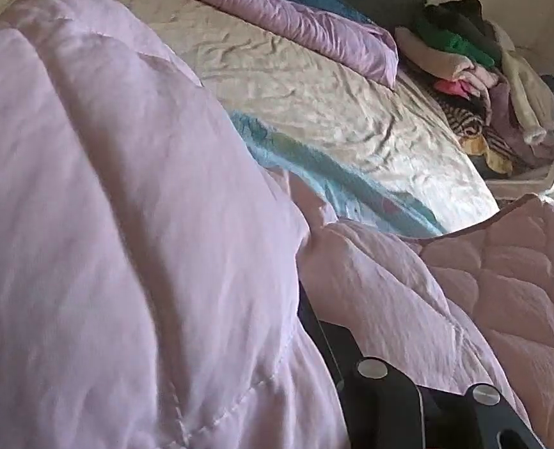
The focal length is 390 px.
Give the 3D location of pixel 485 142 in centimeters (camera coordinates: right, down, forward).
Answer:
(95.4, -34.5, 158.0)

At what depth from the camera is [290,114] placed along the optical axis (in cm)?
66.2

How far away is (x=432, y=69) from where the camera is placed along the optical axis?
154.4 centimetres

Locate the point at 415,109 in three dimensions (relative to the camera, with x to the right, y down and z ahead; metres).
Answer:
(0.450, -0.354, 1.166)

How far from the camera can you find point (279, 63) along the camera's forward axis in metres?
0.84

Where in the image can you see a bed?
(308, 75)

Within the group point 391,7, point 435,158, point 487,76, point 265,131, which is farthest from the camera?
point 391,7

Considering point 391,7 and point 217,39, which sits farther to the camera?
point 391,7

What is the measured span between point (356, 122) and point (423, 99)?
2.099 ft

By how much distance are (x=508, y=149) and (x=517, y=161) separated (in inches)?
3.46

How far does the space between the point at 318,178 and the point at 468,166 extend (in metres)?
0.68

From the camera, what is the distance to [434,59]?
1.54 m

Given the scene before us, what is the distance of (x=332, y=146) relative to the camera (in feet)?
2.13

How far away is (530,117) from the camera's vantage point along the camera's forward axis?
4.771 feet

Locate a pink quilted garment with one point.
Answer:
(59, 241)

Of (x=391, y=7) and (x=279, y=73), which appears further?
(x=391, y=7)

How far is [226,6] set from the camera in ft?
3.12

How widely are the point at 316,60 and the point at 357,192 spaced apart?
62.8 centimetres

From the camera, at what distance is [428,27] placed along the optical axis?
161.3 centimetres
